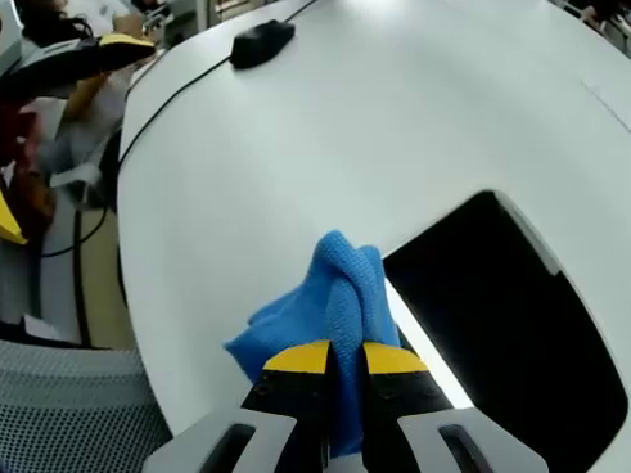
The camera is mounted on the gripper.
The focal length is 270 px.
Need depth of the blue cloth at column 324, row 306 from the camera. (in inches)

5.0 in.

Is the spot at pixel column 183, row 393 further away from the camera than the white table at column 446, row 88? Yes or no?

No.

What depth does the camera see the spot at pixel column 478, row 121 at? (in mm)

182 mm.

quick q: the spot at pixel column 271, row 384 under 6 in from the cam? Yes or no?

Yes.

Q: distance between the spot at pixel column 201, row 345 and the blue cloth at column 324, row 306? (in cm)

8.6 cm.

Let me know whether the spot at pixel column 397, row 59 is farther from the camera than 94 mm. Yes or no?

Yes.

